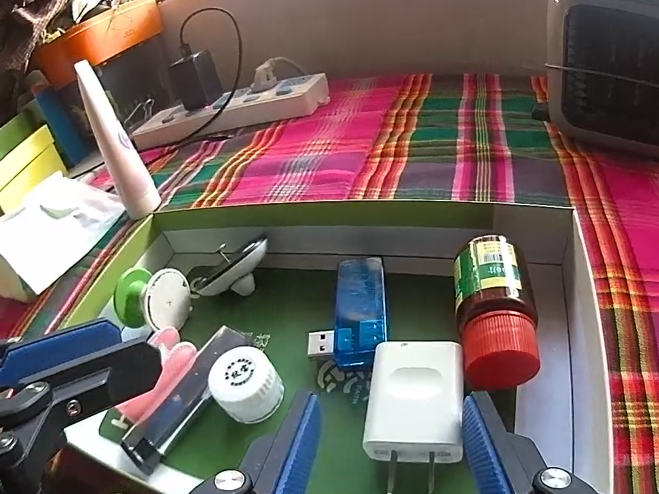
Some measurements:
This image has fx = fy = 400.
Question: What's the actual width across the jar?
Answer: 2.9 cm

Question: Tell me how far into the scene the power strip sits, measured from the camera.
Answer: 36.3 cm

